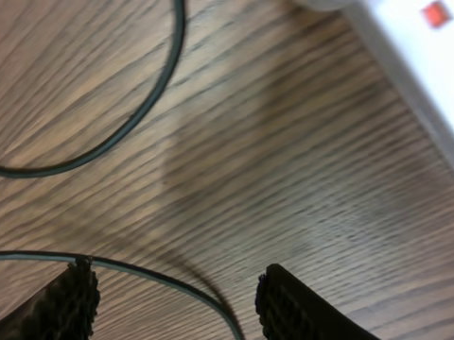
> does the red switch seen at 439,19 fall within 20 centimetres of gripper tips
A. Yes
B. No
A
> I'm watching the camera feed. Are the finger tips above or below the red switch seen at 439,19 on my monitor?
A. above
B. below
B
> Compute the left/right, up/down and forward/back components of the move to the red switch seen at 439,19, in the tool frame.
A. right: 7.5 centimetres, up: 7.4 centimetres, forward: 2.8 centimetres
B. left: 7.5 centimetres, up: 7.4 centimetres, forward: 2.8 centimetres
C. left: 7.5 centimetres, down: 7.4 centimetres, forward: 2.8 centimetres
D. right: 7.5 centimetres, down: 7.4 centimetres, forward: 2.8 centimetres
A
